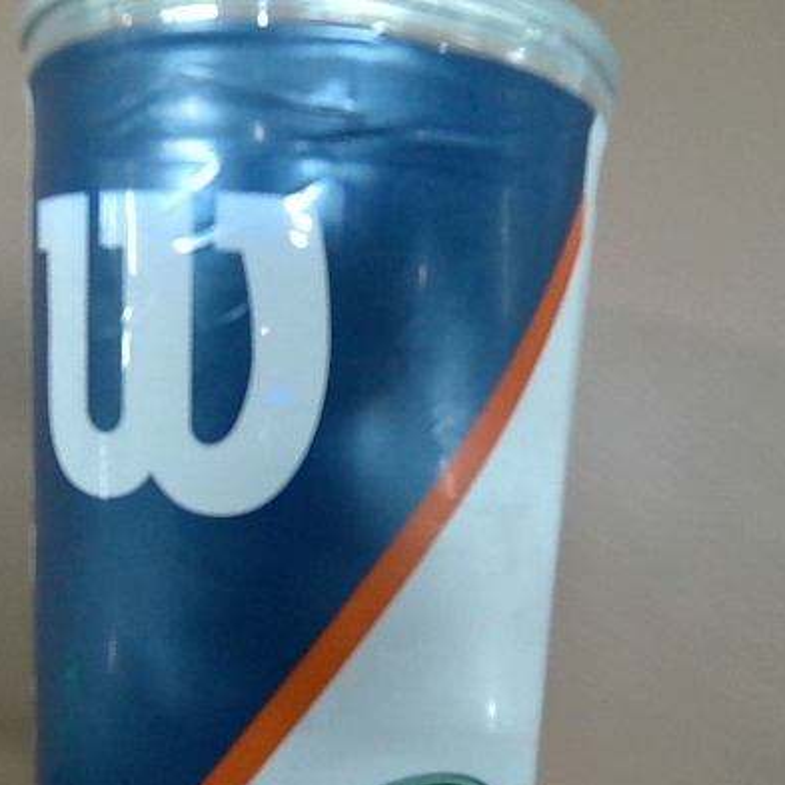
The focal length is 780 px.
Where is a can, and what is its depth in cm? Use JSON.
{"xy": [316, 210], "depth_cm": 7.8}
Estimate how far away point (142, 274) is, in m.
0.081
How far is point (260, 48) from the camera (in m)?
0.076
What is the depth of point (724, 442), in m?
0.197
